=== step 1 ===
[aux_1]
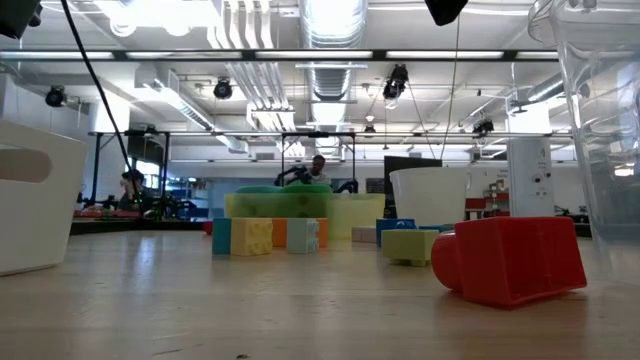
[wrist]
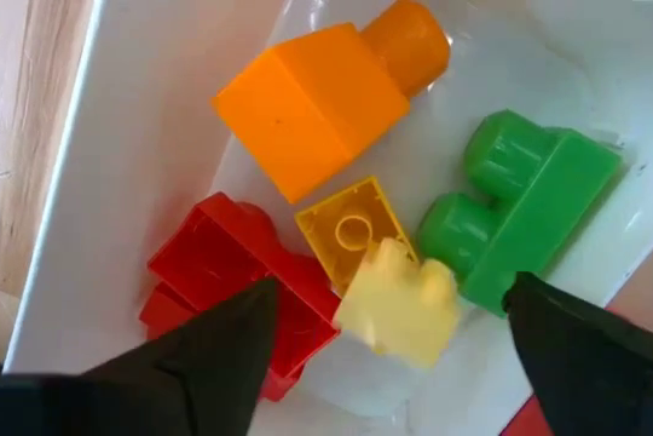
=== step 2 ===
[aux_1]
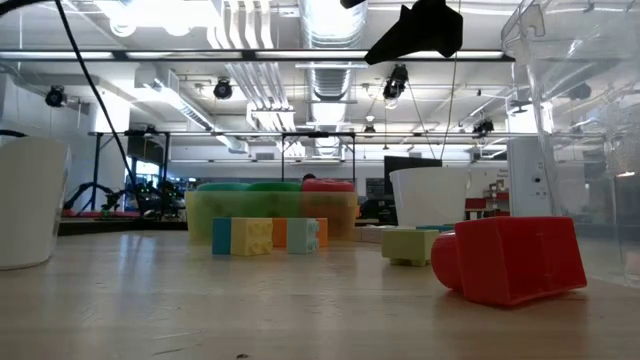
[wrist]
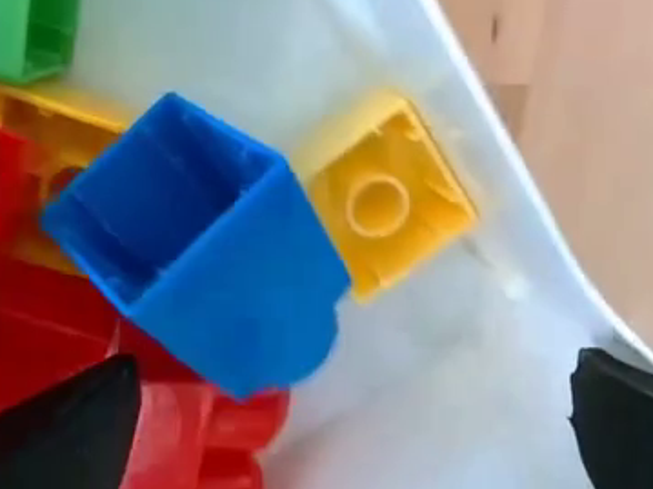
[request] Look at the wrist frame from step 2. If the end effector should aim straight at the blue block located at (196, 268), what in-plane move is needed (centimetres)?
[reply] left: 2.4, then up: 2.7
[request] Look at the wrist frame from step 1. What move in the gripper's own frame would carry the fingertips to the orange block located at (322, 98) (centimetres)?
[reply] left: 1.8, then up: 5.1, then back: 0.5
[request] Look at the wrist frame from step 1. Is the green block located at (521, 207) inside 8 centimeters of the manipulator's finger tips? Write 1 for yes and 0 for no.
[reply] 1
